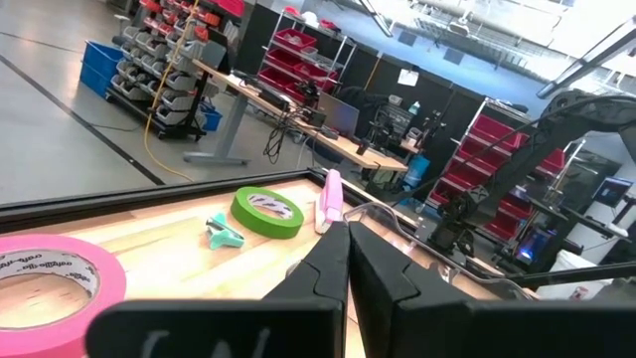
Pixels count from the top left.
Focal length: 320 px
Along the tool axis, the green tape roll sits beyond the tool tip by 34.2 cm.
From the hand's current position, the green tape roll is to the left.
